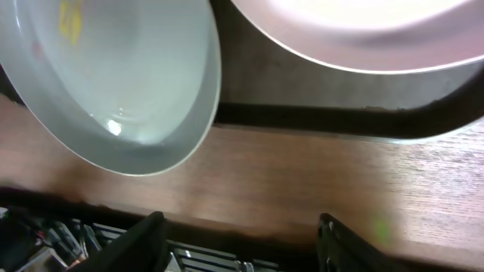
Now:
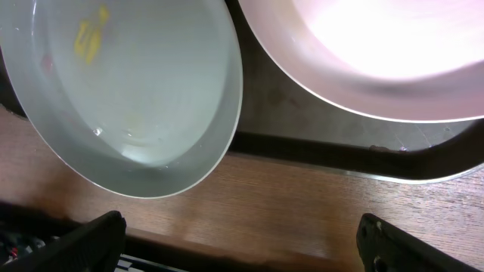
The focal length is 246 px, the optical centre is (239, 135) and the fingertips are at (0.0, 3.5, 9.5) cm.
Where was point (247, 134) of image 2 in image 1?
[237, 105]
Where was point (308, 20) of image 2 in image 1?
out of view
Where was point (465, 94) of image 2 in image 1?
[461, 37]
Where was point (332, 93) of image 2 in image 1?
[317, 51]
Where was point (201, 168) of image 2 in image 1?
[190, 143]
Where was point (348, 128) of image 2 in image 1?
[338, 88]
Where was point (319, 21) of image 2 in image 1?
out of view
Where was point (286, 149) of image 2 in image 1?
[276, 117]
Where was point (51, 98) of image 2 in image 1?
[45, 84]
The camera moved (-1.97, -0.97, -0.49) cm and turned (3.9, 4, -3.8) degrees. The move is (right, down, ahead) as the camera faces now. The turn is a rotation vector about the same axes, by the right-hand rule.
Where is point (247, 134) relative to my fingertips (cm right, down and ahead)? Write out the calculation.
In image 1: (237, 105)
Lens distortion: small
Corrected for the turn = (237, 105) rotated by (-3.9, -4, 3.8) degrees = (221, 121)
Shift in x = 221 − 247 = -26 px
Pixels from centre = 221 − 239 = -18 px
Depth = (focal length × move right − pixels from centre × move ahead) / shift = (246 × (-1.97) − (-18) × (-0.49)) / (-26) = (-484.62 − 8.82) / (-26) = -493.44 / (-26) = 19.0 cm
Right of the camera = (x − centre x) × depth / focal length = (247 − 239) × 19.0 / 246 = 0.6 cm
Down from the camera = (y − centre y) × depth / focal length = (134 − 135) × 19.0 / 246 = -0.1 cm
Offset = (right, down, depth) − fingertips = (0.6, -0.1, 19.0) − (0.0, 3.5, 9.5) = (0.6, -3.6, 9.5) cm
Would closing now pinch that exact spot? no
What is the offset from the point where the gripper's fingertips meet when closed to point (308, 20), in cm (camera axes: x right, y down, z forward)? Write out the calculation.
In image 1: out of view, so can't triangulate
Depth ≈ 13.8 cm
Right of the camera = (x − centre x) × depth / focal length = (308 − 239) × 13.8 / 246 = 3.9 cm
Down from the camera = (y − centre y) × depth / focal length = (20 − 135) × 13.8 / 246 = -6.5 cm
Offset = (right, down, depth) − fingertips = (3.9, -6.5, 13.8) − (0.0, 3.5, 9.5) = (3.9, -10.0, 4.3) cm
Would closing now pinch that exact spot? no
